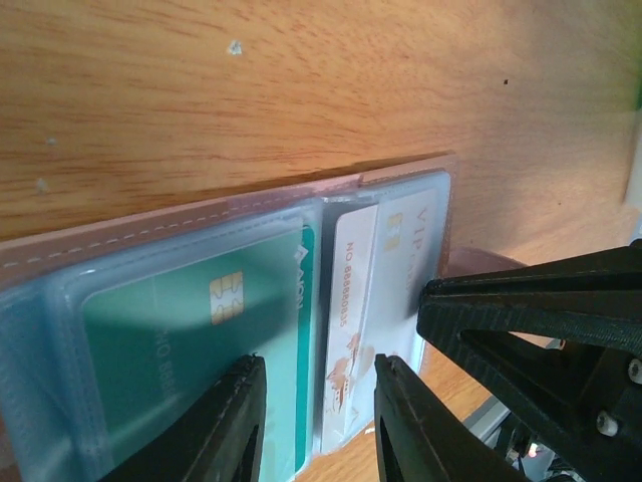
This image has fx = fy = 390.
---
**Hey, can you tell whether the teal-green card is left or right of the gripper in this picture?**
left

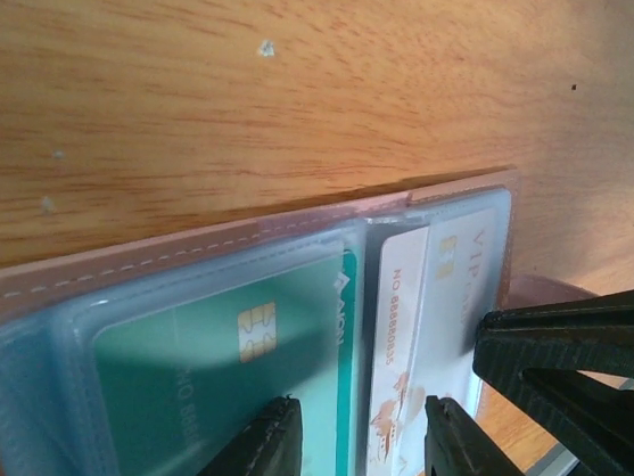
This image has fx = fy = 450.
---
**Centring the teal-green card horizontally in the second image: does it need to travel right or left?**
right

